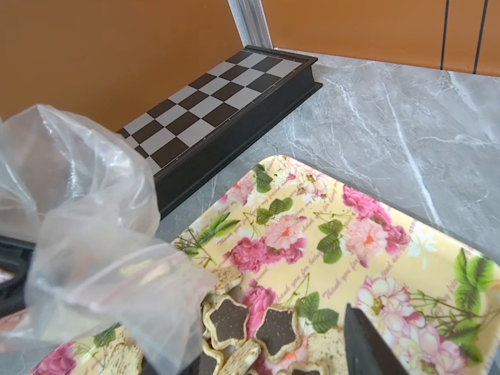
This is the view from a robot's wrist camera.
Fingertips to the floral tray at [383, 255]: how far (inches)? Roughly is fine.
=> 5 in
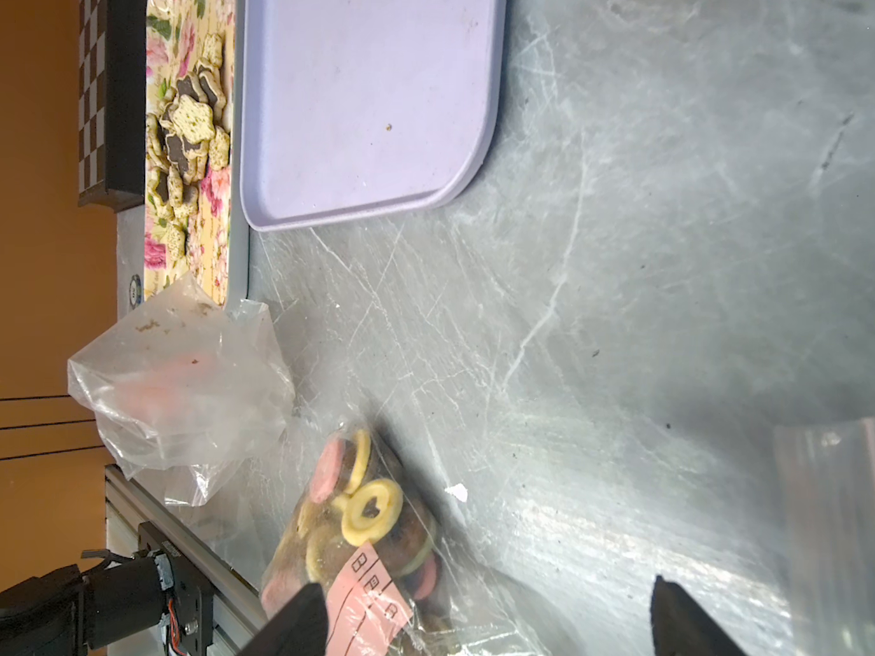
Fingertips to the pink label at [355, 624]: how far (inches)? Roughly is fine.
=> 5 in
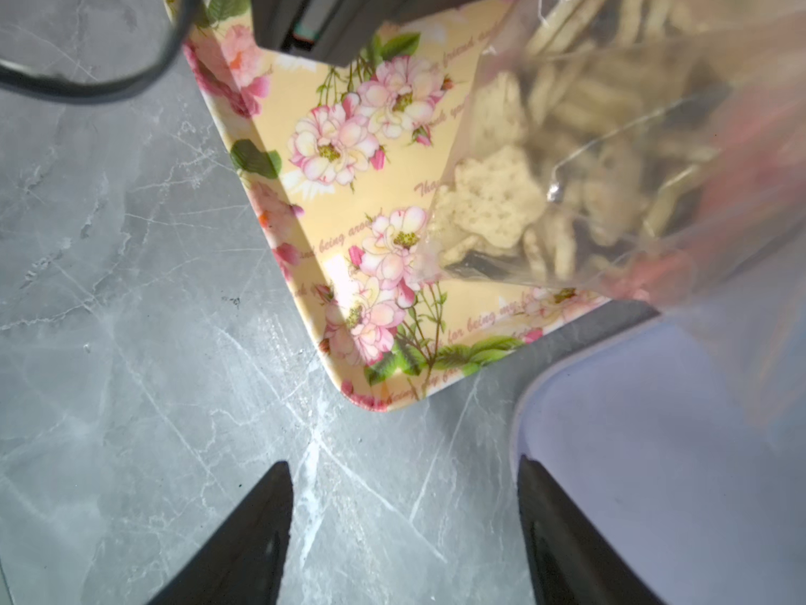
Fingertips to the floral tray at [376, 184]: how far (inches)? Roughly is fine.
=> 4 in
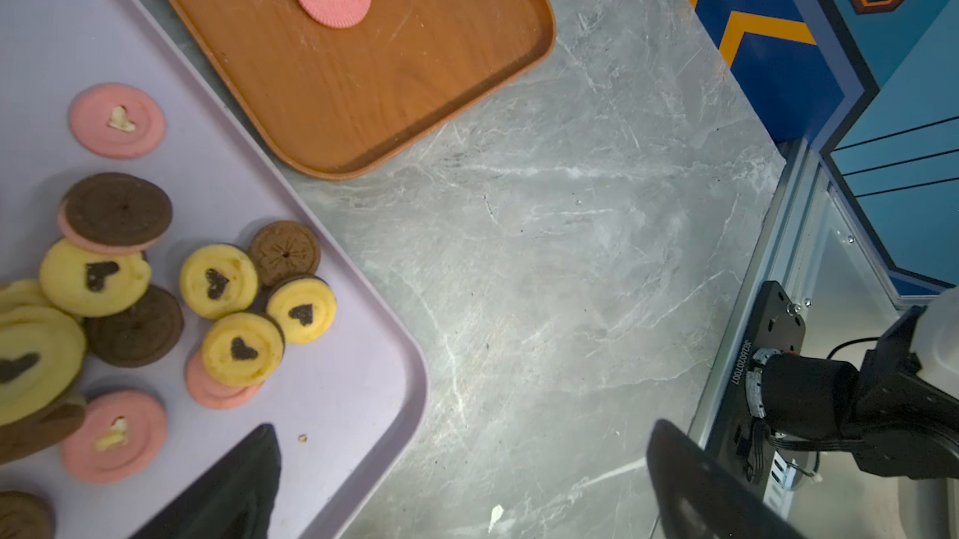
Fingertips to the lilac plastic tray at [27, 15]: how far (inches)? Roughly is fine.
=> 9 in
